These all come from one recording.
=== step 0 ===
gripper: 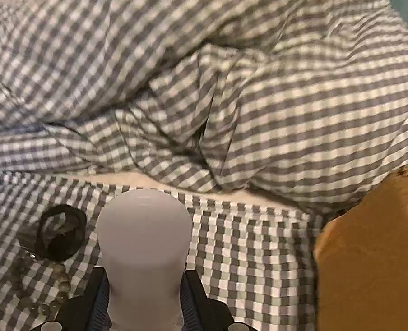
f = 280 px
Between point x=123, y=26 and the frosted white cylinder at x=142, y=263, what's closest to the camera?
Between point x=123, y=26 and the frosted white cylinder at x=142, y=263, the one closer to the camera is the frosted white cylinder at x=142, y=263.

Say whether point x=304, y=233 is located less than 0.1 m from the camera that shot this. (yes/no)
No

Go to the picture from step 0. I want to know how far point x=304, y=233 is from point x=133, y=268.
The straight-line distance between point x=304, y=233 and point x=133, y=268 is 0.28 m.

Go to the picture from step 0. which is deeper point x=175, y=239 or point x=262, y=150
Of point x=175, y=239 and point x=262, y=150, the camera is farther from point x=262, y=150.

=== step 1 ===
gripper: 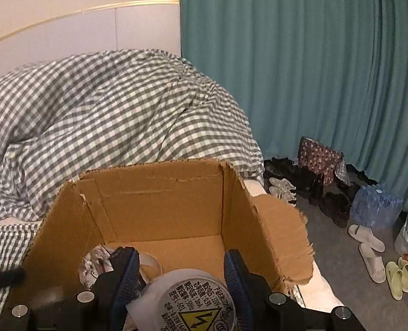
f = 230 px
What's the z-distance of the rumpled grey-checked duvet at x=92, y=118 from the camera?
Measured from the camera, the rumpled grey-checked duvet at x=92, y=118 is 0.39 m away.

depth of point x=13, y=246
Relative to the camera, point x=13, y=246 sits at a depth of 0.34 m.

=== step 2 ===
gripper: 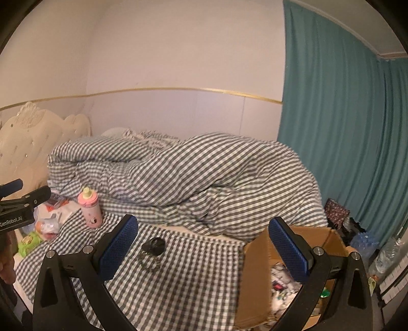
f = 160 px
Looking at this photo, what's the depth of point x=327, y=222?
The camera is separated from point x=327, y=222 by 0.51 m.

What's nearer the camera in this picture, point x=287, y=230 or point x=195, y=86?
Point x=287, y=230 and point x=195, y=86 differ in depth, and the closer of them is point x=287, y=230.

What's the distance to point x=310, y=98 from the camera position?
In camera coordinates, point x=310, y=98 has a depth of 1.09 m.

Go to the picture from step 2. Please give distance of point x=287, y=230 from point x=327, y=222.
Between point x=287, y=230 and point x=327, y=222, the distance is 0.68 m.

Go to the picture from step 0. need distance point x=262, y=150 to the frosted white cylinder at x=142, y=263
The real-world distance between point x=262, y=150 and the frosted white cylinder at x=142, y=263 is approximately 0.24 m.

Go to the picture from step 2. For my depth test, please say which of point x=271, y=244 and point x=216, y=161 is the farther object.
Between point x=271, y=244 and point x=216, y=161, the one lying at greater depth is point x=216, y=161.

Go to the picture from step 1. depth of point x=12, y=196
Along the camera's viewing axis, point x=12, y=196 is 0.41 m out.

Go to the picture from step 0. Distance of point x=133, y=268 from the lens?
Seen from the camera, point x=133, y=268 lies at a depth of 0.08 m.

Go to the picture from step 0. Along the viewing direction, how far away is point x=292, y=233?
The depth at point x=292, y=233 is 0.32 m.

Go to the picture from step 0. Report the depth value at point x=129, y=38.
Seen from the camera, point x=129, y=38 lies at a depth of 0.27 m.

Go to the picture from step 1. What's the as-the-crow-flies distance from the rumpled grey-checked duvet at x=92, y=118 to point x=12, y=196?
The actual distance between the rumpled grey-checked duvet at x=92, y=118 and point x=12, y=196 is close to 0.30 m.

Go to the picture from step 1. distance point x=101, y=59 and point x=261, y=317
Straight-line distance, point x=101, y=59 to point x=261, y=317: 0.53 m.

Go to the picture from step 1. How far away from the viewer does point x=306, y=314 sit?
The distance from the camera to point x=306, y=314 comes out to 0.07 m.

